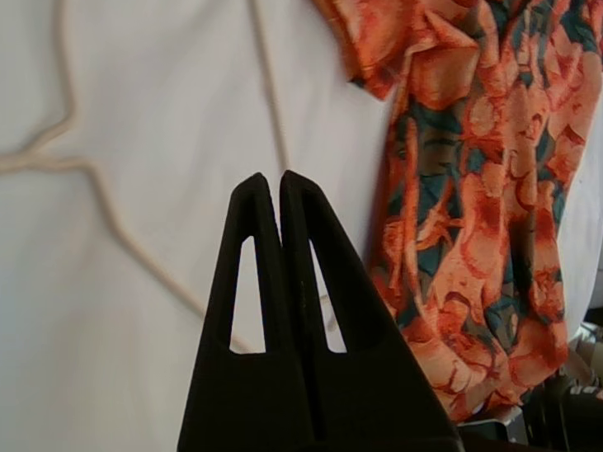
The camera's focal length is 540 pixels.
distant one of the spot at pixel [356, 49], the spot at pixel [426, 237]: the spot at pixel [426, 237]
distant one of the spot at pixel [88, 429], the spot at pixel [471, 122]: the spot at pixel [471, 122]
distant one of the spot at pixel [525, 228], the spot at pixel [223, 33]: the spot at pixel [525, 228]
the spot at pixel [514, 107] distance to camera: 52 cm
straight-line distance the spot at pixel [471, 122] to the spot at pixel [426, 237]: 10 cm
